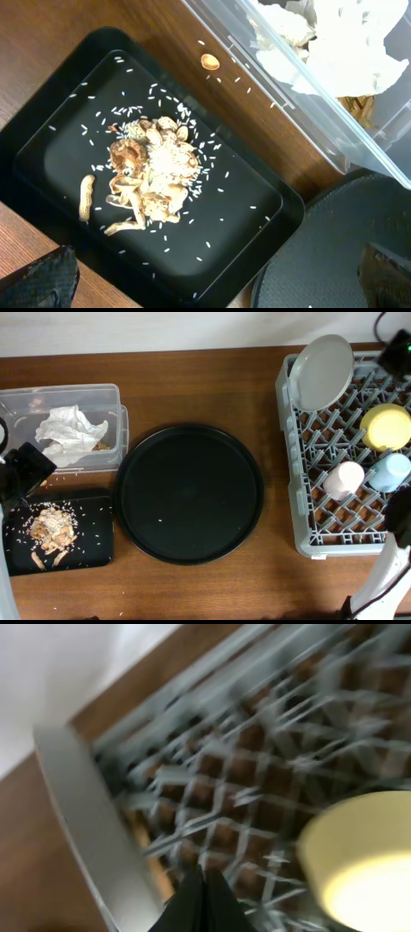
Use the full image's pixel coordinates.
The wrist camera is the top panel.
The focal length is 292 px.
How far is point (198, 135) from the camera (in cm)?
31.3
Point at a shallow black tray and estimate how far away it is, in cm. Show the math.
Position in the image: (14, 165)
Edges: (35, 93), (245, 284)
Size in pixels = √((245 - 35)² + (284 - 93)²) = 284 px
True size ≈ 27.4 cm
Depth = focal length × true size / size in pixels = 292 × 27.4 / 284 = 28.2 cm
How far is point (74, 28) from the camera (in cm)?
28.9
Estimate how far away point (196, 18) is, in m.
0.302
